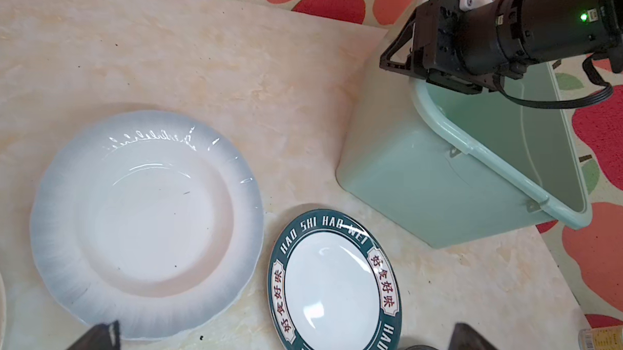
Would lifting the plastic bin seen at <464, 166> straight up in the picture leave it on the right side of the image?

yes

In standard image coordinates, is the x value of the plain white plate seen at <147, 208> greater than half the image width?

no

